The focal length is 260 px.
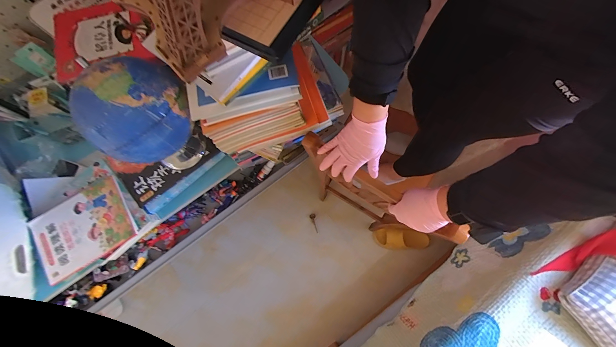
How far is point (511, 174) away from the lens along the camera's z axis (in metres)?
0.311

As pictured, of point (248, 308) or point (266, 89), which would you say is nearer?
point (266, 89)

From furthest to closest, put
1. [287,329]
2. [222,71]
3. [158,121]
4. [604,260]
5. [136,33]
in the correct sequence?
[287,329] → [604,260] → [136,33] → [158,121] → [222,71]

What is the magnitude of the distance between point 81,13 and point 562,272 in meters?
1.276

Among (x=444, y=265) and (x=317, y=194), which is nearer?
(x=444, y=265)

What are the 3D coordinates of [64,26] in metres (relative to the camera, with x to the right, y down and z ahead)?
(-0.504, -0.304, 0.543)

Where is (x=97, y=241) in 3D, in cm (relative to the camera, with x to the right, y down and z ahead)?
(-45.4, 14.7, 56.5)

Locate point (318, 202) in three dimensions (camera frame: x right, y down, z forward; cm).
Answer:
(5.2, 15.3, 137.0)

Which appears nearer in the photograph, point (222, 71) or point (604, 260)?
point (222, 71)

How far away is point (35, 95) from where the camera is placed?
1.968ft

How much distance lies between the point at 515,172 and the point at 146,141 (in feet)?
1.785

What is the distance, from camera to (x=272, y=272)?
128.0 centimetres

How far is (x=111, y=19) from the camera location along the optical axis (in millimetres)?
552

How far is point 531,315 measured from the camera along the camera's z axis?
0.652 metres

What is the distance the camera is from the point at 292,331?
46.68 inches

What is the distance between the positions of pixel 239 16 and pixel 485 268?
894 millimetres

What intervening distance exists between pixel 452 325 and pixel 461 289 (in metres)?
0.131

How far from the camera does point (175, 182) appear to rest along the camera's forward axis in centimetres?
63.1

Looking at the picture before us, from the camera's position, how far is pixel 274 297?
4.056 feet

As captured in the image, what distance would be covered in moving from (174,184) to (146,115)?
0.782 ft

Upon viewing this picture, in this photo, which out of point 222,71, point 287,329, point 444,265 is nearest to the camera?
point 222,71

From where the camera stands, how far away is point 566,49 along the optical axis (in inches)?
16.70

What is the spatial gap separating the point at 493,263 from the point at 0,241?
3.822ft
